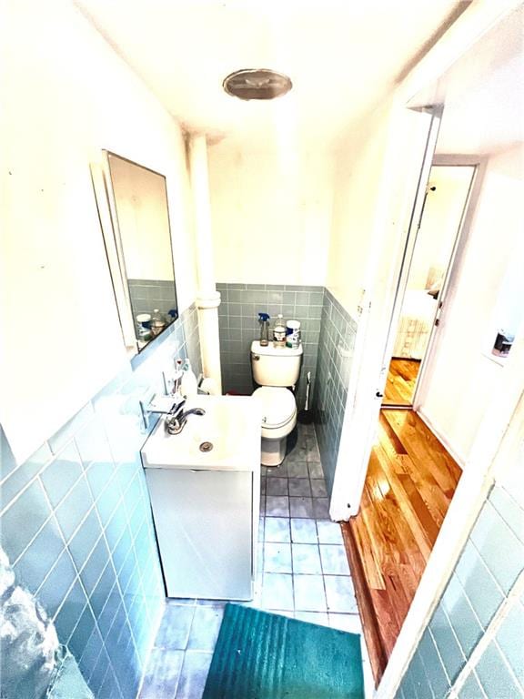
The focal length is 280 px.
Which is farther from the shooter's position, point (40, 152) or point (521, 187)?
point (521, 187)

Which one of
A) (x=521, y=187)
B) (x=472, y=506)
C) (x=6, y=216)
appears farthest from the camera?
(x=521, y=187)

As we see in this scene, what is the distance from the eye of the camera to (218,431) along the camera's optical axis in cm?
122

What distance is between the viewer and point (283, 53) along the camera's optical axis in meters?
0.74

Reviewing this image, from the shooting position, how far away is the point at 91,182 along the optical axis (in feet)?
2.22

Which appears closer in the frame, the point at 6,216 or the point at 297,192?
the point at 6,216

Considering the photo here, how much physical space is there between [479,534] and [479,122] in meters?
1.72

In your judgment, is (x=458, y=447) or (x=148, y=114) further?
(x=458, y=447)

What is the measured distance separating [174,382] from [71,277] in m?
0.68

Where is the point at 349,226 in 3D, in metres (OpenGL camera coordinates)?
(0.46, 0.64, -1.45)

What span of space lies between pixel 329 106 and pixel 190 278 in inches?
38.1

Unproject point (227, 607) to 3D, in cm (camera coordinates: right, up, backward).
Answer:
(-16, -117, -127)

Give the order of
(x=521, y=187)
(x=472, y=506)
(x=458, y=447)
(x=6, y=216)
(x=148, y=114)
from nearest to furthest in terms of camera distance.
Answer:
1. (x=6, y=216)
2. (x=472, y=506)
3. (x=148, y=114)
4. (x=521, y=187)
5. (x=458, y=447)

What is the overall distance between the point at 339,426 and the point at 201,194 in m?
1.41

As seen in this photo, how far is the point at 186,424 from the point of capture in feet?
3.92

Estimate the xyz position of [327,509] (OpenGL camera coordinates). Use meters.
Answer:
(0.39, -0.96, -1.68)

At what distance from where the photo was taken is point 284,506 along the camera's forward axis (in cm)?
170

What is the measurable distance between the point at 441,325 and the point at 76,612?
101 inches

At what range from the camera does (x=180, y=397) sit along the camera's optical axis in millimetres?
1130

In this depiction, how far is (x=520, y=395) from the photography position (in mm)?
487

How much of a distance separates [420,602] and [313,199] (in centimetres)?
197

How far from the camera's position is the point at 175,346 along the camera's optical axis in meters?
1.30

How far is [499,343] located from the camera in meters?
1.75
